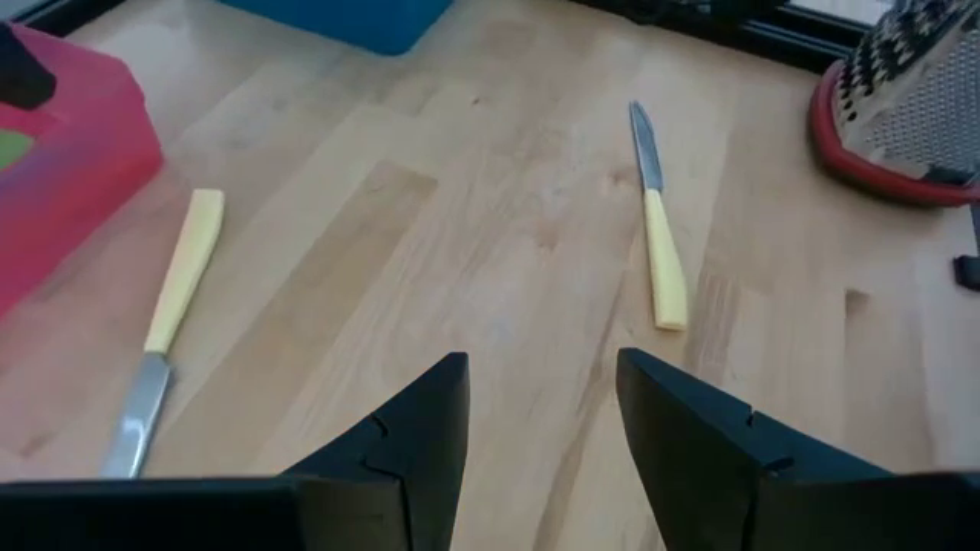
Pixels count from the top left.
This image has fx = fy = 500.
gripper to the cream-handled knife @ <665, 260>: go left or go right?
right
How far off is the cream-handled knife @ <665, 260> from whoever took this picture?
roughly 32.2 centimeters
